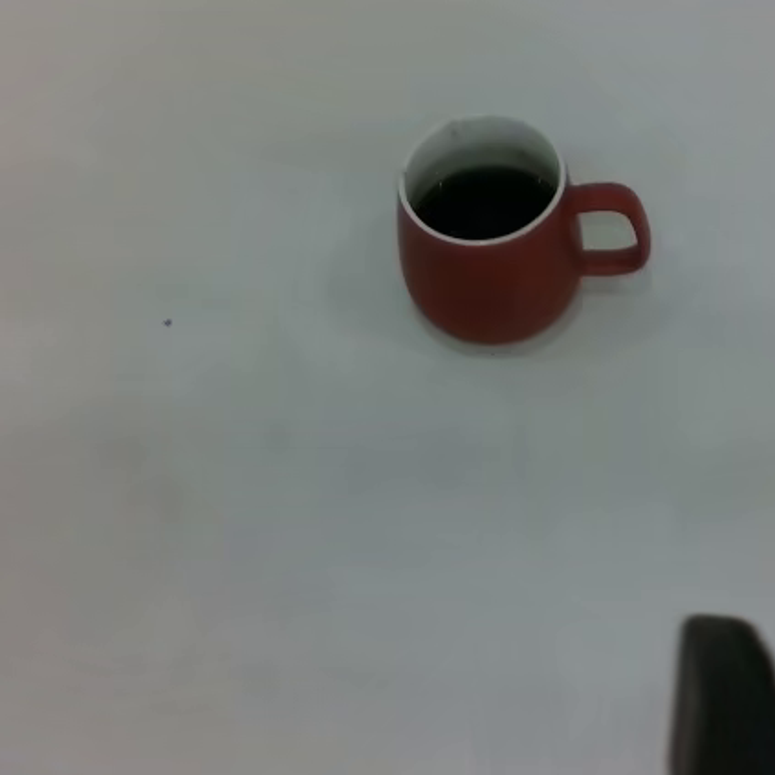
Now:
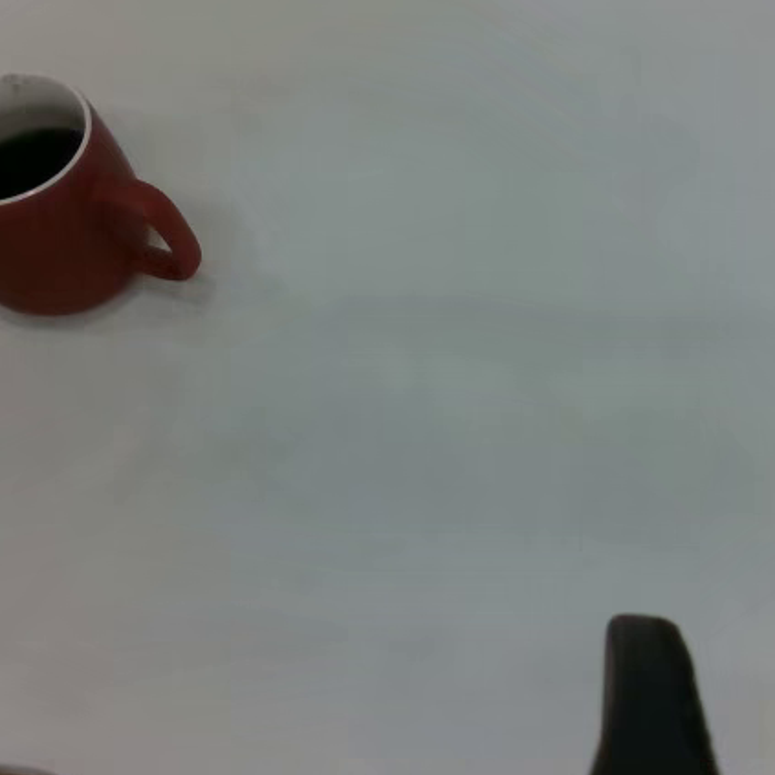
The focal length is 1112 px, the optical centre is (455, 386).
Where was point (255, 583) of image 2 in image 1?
[361, 634]
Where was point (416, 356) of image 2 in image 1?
[512, 408]
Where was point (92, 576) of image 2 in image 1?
[208, 626]
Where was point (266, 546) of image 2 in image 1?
[371, 598]
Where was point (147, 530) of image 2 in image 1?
[259, 582]
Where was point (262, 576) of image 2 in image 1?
[368, 626]
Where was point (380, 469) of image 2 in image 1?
[478, 521]
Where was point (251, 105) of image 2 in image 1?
[349, 164]
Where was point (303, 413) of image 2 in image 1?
[403, 466]
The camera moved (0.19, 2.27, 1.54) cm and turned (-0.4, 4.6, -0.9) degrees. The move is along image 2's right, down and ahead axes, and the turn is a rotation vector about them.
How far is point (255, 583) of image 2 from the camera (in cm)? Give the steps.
Same point in image 1: (361, 634)
Lens distortion: small
With the camera's turn undone = (361, 634) rotated by (0.4, -4.6, 0.9) degrees = (267, 626)
Parallax in y = 626 − 583 = 43 px
Pixels from centre = 626 − 386 = 240 px
Depth = (focal length × move down − pixels from centre × move ahead) / parallax = (1112 × 2.27 − 240 × 1.54) / 43 = (2524.24 − 369.6) / 43 = 2154.64 / 43 = 50.1 cm
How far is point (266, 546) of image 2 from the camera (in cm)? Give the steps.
Same point in image 1: (371, 598)
Lens distortion: small
With the camera's turn undone = (371, 598) rotated by (0.4, -4.6, 0.9) degrees = (277, 590)
Parallax in y = 590 − 546 = 44 px
Pixels from centre = 590 − 386 = 204 px
Depth = (focal length × move down − pixels from centre × move ahead) / parallax = (1112 × 2.27 − 204 × 1.54) / 44 = (2524.24 − 314.16) / 44 = 2210.08 / 44 = 50.2 cm
